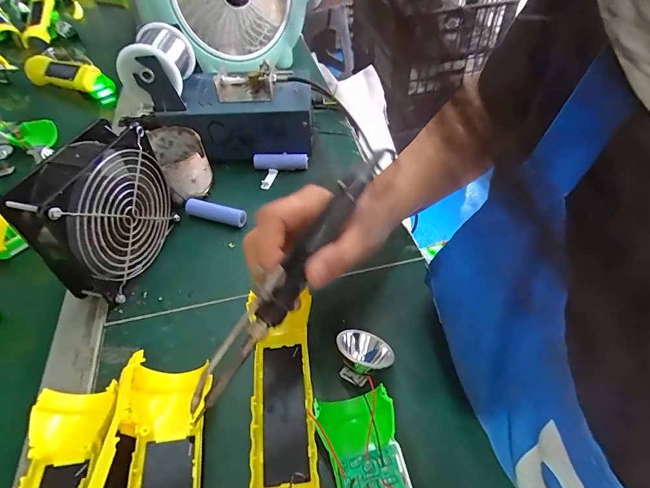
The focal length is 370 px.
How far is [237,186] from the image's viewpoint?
43.8 cm

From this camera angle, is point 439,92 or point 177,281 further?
point 439,92

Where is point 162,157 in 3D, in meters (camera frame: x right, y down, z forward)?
(-0.197, -0.105, 0.443)

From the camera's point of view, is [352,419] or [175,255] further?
[175,255]

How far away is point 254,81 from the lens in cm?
44.0

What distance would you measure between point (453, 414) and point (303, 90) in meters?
0.395

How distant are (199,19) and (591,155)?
23.14 inches

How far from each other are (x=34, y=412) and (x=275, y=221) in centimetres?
20.8

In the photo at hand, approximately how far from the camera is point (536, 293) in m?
0.168

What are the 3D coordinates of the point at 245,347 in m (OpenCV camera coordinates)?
(-0.048, 0.063, 0.223)

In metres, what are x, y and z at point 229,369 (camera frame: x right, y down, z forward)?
(-0.056, 0.074, 0.216)

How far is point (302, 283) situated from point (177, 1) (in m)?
0.526

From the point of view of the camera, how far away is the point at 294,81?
0.450 metres

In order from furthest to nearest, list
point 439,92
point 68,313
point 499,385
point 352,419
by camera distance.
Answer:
point 439,92 → point 68,313 → point 352,419 → point 499,385

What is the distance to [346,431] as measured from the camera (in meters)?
0.253

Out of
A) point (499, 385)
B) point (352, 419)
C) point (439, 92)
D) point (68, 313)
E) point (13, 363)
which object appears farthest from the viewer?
point (439, 92)

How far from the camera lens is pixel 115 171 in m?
0.293

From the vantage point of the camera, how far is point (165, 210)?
0.368m

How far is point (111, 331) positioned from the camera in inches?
12.28

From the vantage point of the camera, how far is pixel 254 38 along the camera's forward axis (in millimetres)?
656

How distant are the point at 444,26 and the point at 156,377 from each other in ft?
4.465

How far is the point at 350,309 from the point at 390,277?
0.051 meters

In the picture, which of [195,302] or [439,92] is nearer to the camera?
[195,302]
